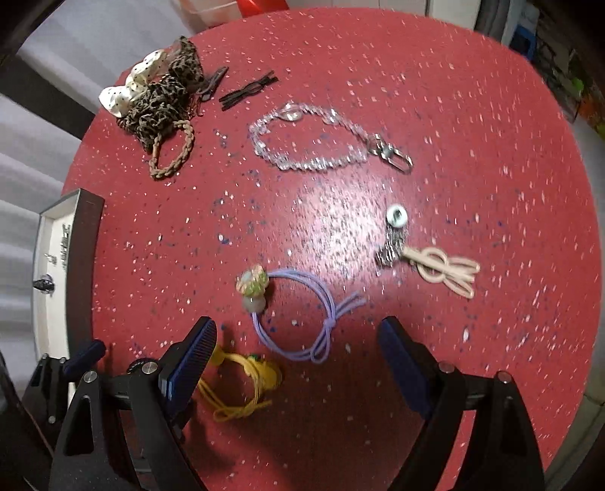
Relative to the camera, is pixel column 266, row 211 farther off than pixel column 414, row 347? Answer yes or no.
yes

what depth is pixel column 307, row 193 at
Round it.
13 centimetres, roughly.

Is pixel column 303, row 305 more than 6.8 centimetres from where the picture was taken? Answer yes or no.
yes

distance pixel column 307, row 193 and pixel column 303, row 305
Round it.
It's about 6 centimetres.

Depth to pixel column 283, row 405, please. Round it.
I'd say 12 centimetres.

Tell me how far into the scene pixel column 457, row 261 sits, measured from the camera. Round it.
I'd estimate 11 centimetres.

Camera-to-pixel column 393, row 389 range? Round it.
About 11 centimetres.

